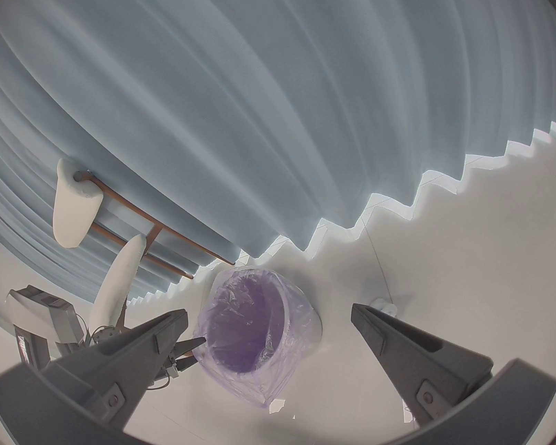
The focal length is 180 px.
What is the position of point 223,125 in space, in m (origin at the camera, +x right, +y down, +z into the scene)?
(-0.113, -0.205, 0.342)

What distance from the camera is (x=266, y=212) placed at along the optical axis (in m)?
0.466

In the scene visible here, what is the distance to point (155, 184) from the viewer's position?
410 millimetres

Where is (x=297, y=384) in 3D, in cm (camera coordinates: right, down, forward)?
(5.8, 45.5, 39.2)

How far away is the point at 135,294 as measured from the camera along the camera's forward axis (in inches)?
44.82

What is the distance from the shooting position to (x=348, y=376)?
0.347 m

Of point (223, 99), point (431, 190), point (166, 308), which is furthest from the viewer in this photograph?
point (166, 308)

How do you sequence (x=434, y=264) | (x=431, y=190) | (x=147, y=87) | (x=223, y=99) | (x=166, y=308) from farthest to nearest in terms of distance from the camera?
(x=166, y=308)
(x=431, y=190)
(x=434, y=264)
(x=223, y=99)
(x=147, y=87)

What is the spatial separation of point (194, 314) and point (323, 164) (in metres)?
0.877

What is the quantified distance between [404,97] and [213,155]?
399mm

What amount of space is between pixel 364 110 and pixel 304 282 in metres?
0.520

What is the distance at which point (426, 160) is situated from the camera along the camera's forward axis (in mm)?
443

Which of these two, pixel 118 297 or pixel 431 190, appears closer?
pixel 118 297

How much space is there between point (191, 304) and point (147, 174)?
71.9 centimetres

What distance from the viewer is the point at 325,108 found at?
0.331 metres

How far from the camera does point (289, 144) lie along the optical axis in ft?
1.212

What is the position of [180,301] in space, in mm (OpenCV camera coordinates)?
(-563, 456, 895)

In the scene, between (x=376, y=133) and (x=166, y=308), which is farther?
(x=166, y=308)

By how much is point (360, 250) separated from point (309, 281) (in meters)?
0.194

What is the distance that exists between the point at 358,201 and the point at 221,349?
0.539 m

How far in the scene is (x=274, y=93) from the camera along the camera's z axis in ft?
0.840

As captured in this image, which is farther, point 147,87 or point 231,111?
point 231,111

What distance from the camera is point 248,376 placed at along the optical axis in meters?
0.257
